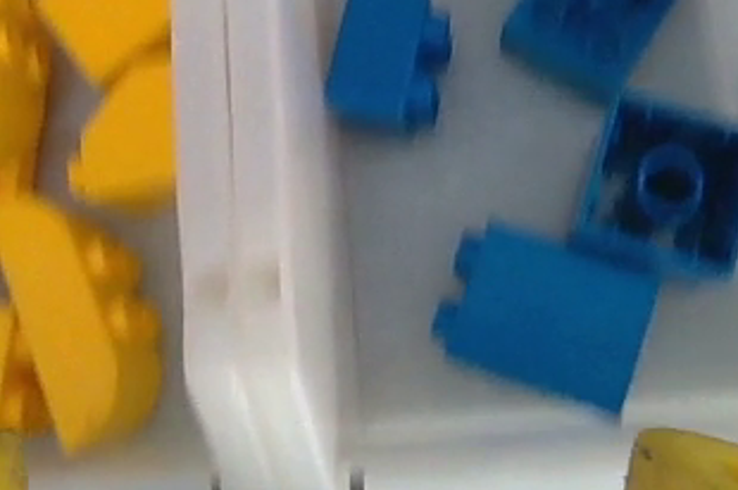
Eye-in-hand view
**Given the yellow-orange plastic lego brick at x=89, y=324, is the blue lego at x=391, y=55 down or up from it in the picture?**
Up.

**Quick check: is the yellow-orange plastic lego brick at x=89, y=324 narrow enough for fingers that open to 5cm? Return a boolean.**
True

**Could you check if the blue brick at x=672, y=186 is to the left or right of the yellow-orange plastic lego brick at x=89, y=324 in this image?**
Right.

